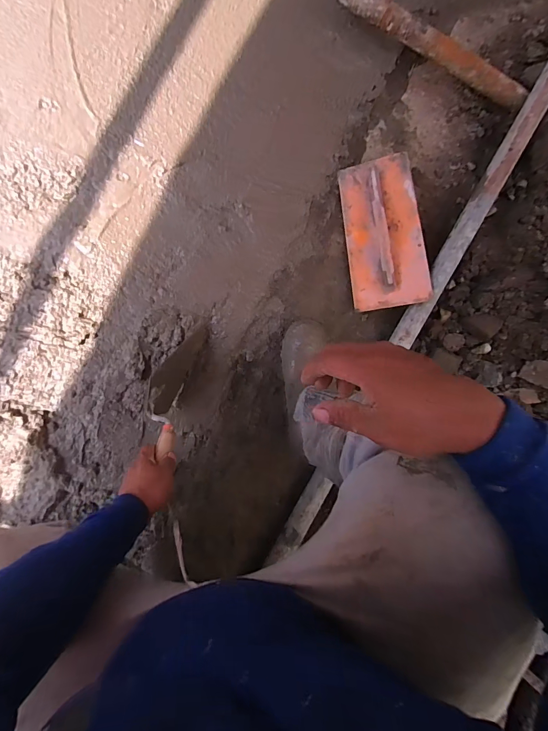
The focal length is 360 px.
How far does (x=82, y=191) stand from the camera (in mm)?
707

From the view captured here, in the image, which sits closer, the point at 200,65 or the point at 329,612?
the point at 329,612

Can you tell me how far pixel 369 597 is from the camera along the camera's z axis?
0.340 metres

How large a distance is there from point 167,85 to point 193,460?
79.1 cm

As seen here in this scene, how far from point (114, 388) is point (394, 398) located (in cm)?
60.1

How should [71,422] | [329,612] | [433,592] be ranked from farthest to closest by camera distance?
[71,422], [329,612], [433,592]

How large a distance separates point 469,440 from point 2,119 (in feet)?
3.125

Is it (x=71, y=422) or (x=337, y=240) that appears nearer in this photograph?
(x=71, y=422)

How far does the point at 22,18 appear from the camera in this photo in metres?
0.666

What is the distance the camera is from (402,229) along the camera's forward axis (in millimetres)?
766

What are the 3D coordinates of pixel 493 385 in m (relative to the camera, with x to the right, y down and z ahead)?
(0.491, 0.042, 0.821)

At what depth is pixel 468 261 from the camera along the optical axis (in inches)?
32.51

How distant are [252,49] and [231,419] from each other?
0.800m

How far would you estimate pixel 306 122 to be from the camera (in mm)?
777

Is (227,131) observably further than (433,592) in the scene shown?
Yes

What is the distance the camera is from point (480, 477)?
0.285 metres

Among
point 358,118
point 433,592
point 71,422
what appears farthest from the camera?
point 358,118

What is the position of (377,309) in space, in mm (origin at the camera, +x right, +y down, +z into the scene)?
(229, -126, 800)

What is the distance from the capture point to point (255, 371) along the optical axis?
801mm

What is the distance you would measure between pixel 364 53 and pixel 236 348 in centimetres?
72.1

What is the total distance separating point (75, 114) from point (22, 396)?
1.893 ft

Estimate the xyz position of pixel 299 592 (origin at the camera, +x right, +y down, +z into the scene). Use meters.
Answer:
(0.025, 0.227, 0.370)

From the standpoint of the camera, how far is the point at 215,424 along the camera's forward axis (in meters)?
0.784
